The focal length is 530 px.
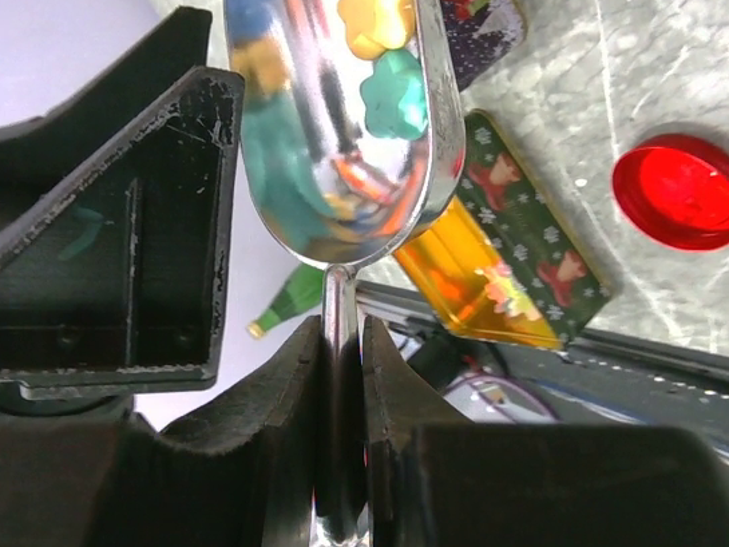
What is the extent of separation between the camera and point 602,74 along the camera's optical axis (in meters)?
0.259

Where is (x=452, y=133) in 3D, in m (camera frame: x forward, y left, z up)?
(0.122, -0.020, 0.033)

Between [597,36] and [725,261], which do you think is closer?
[597,36]

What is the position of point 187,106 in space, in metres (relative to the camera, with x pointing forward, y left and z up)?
(0.128, 0.043, 0.041)

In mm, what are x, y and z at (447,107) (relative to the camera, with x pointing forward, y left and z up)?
(119, -19, 38)

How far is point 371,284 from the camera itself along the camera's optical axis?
821 mm

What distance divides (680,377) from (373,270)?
45.0 centimetres

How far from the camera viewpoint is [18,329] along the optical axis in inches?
5.47

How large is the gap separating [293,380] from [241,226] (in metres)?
0.788

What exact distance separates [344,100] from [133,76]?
0.118 m

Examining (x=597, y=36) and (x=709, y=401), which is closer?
(x=597, y=36)

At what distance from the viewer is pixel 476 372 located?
0.667 metres

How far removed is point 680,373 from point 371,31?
1.196ft

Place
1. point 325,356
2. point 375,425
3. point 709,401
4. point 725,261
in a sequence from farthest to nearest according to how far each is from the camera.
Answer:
point 709,401 > point 725,261 > point 325,356 > point 375,425

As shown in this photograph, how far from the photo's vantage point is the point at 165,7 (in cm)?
70.8

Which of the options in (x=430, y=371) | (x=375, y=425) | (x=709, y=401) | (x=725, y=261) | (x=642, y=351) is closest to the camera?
(x=375, y=425)

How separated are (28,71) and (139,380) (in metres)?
0.782

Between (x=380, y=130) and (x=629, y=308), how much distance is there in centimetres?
30.6

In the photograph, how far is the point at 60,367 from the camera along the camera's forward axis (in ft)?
0.443

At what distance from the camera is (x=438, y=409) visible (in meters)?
0.084

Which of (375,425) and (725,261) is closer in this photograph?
(375,425)

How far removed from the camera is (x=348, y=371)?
0.119m

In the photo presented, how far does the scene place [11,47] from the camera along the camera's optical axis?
0.718 metres
